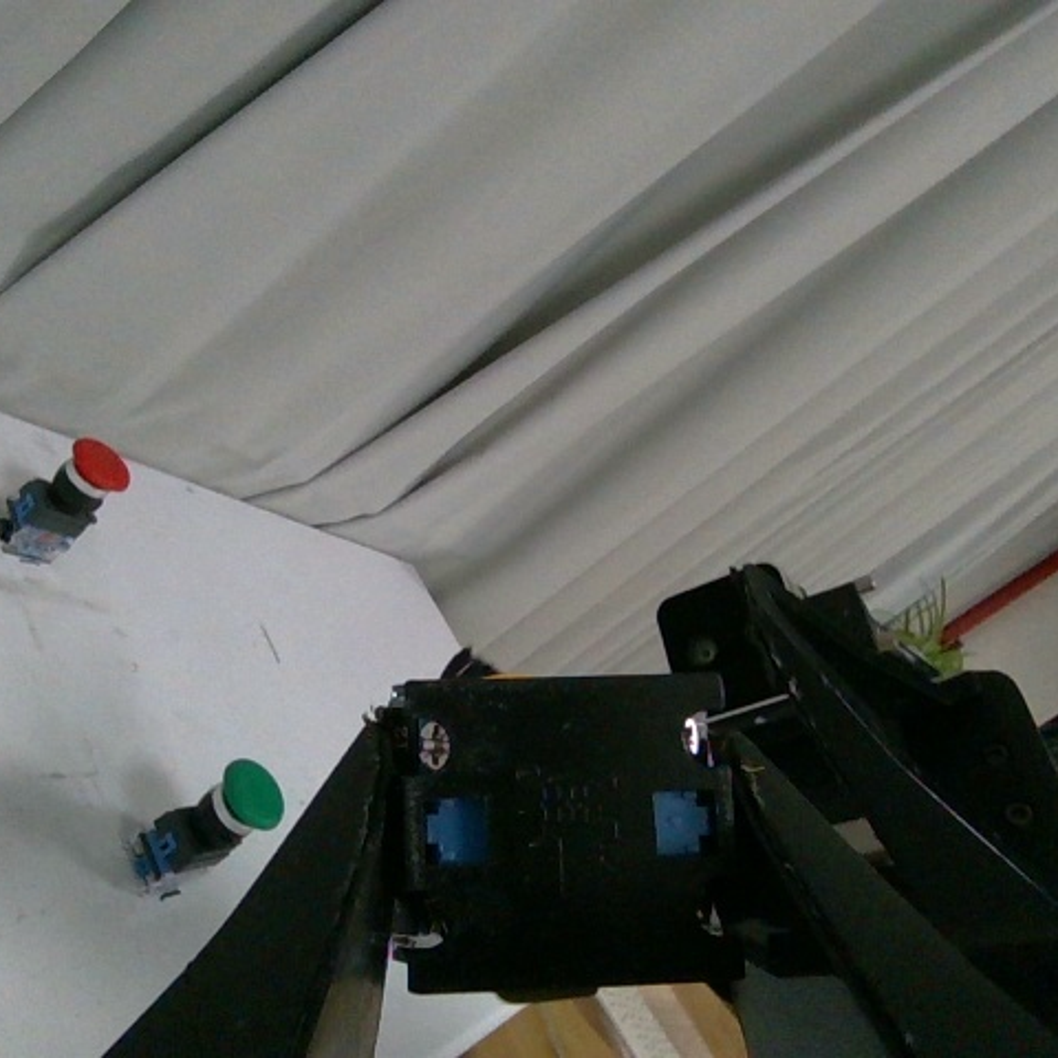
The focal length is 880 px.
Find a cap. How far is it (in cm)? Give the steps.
Pixel: (250, 787)
Edge pixels: (225, 768), (279, 823)
Size in the image = √((279 − 225)² + (823 − 768)²) = 77 px
Physical size ≈ 3.9 cm
Depth = focal length × physical size / size in the image = 880 × 3.9 / 77 = 44.6 cm
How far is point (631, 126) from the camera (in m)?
0.620
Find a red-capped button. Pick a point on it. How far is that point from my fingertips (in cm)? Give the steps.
Where the fingertips would meet: pixel (541, 726), depth ≈ 10.2 cm
Red-capped button: pixel (98, 461), depth ≈ 50.3 cm
Forward = object depth − fingertip depth = 50.3 − 10.2 = 40.1 cm
Right of the fingertips ≈ -21.9 cm
Down from the fingertips ≈ -6.7 cm
Distance = √(forward² + right² + down²) = √(40.1² + (-21.9)² + (-6.7)²) = 46.2 cm
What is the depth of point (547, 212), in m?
0.653
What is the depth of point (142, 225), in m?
0.495
